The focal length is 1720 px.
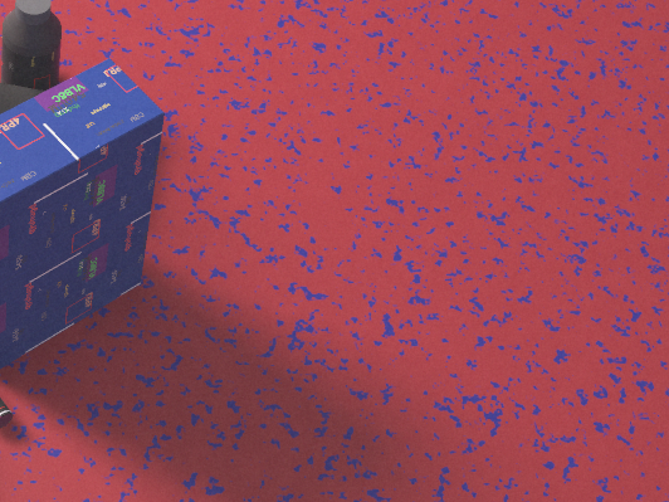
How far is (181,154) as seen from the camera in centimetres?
152.7

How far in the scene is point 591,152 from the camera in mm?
1613

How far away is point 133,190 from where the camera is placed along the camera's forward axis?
1313mm

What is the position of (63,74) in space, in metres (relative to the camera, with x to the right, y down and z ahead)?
(-0.246, -0.160, 1.558)

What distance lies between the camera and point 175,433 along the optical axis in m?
1.356

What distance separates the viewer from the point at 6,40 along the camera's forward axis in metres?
1.480

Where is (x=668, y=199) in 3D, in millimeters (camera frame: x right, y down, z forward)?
(310, -48, 1595)

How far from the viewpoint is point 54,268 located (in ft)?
4.299

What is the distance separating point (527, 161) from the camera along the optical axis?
159.3 cm

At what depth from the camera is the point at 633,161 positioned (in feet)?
5.301

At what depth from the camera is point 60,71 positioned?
5.120 feet

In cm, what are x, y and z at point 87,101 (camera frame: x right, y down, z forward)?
(-18.1, -10.9, 125.6)
